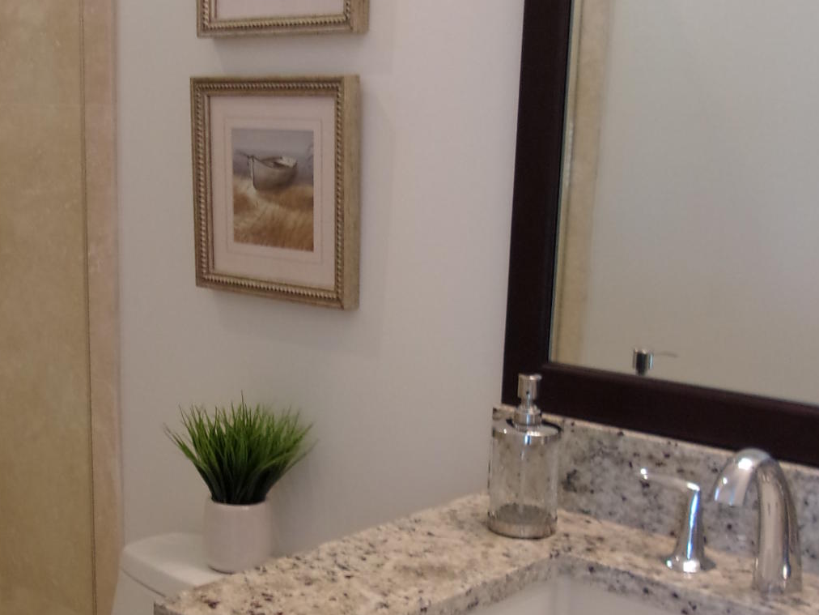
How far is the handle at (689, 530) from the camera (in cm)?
138.6
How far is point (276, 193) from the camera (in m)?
1.814
